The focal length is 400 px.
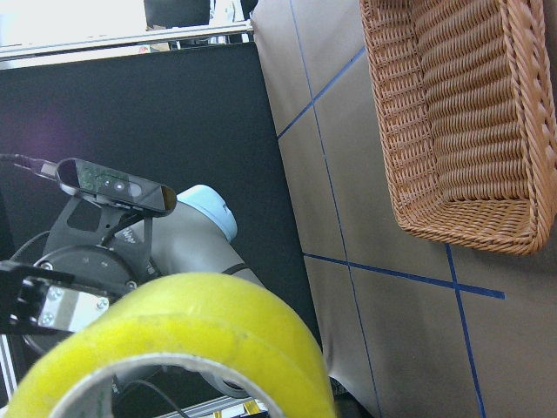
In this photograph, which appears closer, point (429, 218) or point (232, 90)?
point (429, 218)

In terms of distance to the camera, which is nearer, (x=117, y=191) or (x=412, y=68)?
(x=117, y=191)

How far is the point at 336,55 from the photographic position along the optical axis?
0.80 metres

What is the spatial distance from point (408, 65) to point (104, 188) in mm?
420

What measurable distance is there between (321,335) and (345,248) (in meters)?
0.51

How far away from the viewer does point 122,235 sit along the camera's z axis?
0.34 meters

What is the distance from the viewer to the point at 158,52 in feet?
4.21

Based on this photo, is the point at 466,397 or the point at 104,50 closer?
the point at 466,397

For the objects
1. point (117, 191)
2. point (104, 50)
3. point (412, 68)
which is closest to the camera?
point (117, 191)

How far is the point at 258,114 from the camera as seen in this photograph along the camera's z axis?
1346mm

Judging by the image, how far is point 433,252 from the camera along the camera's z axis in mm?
617

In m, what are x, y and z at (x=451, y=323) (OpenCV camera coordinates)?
(0.262, 0.177, 0.613)

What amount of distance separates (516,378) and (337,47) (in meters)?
0.63

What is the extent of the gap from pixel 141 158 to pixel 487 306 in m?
1.06

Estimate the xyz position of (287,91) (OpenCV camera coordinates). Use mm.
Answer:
(23, -331, 1141)

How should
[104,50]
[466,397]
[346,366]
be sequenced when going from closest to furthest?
[466,397] → [346,366] → [104,50]

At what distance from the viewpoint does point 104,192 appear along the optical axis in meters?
0.32

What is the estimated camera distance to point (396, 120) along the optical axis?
0.55 meters

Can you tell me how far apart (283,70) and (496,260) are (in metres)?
0.83

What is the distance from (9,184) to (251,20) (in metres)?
0.91

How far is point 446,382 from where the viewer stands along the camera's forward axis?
25.96 inches

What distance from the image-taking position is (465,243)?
447 millimetres

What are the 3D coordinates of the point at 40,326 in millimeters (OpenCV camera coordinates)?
(-149, 75, 251)
